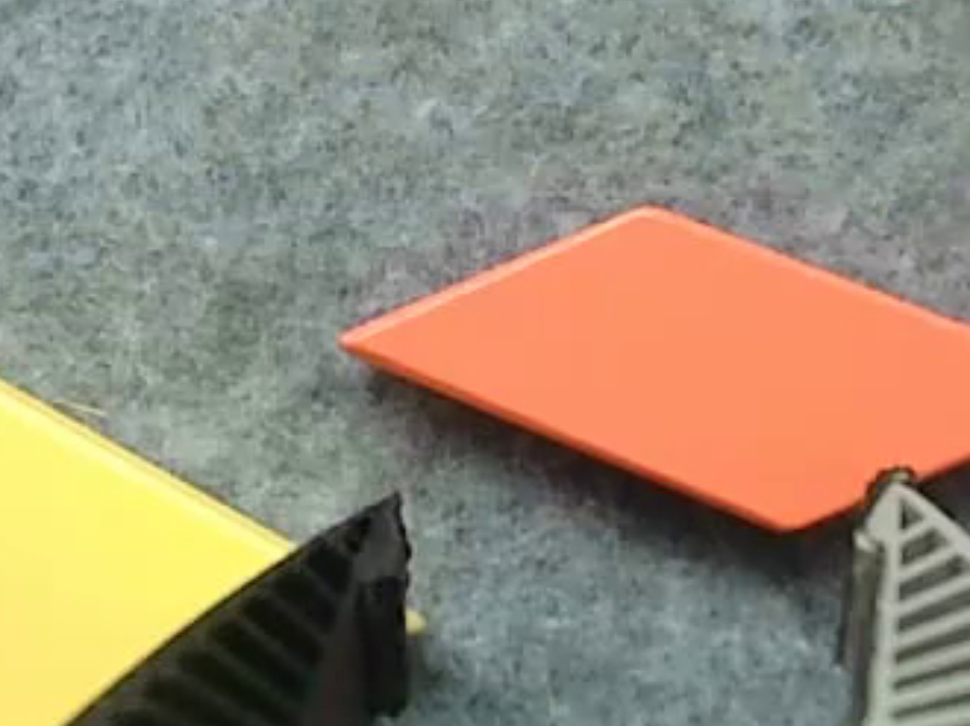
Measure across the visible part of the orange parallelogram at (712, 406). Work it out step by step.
Real size ≈ 2.5 cm
Opposite edges: (679, 493), (772, 252)
Size in pixels = √((772 − 679)² + (493 − 252)²) = 258 px
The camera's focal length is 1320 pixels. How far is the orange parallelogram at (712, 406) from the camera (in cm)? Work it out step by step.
Depth = focal length × real size / size in pixels = 1320 × 2.5 / 258 = 12.8 cm
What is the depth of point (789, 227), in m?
0.14
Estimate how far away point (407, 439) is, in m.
0.14
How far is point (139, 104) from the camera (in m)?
0.15
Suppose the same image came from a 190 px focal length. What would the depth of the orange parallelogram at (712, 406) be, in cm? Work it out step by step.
Depth = focal length × real size / size in pixels = 190 × 2.5 / 258 = 1.8 cm
